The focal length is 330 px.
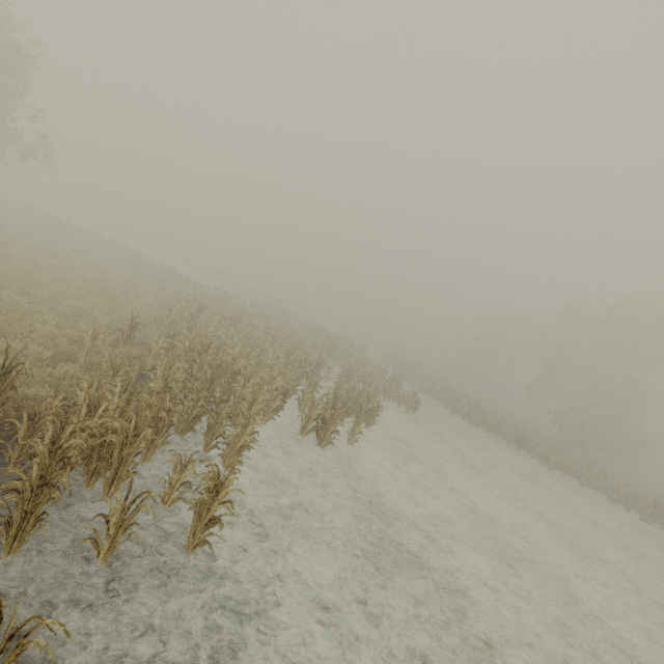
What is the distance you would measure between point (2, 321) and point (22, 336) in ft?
2.33

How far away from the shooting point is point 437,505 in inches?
466

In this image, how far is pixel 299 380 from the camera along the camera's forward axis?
15.3 metres

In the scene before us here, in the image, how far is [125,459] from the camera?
5938 millimetres

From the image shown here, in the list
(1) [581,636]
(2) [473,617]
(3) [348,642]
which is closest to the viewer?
(3) [348,642]

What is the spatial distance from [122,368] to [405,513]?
9.10 m

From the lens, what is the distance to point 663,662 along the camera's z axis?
880cm

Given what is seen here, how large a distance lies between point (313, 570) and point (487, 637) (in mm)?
4030

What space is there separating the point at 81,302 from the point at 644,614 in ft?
75.7

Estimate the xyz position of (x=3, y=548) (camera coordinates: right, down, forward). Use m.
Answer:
(-4.29, 2.83, 4.34)

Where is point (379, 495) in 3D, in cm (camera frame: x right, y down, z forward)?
(153, 529, 1074)

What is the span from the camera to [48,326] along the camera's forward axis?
1019 cm

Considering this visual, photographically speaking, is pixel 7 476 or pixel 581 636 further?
pixel 581 636

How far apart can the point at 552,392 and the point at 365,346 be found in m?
23.4

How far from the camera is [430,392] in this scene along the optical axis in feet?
113

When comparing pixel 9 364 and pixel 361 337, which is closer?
pixel 9 364

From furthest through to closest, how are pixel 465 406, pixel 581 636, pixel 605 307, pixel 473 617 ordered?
pixel 605 307 > pixel 465 406 > pixel 581 636 > pixel 473 617

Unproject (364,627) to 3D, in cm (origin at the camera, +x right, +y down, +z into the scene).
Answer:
(59, 531, 598)

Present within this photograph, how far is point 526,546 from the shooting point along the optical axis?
1183 centimetres

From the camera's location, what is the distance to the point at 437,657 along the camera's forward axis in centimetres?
605

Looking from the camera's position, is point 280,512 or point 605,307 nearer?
point 280,512
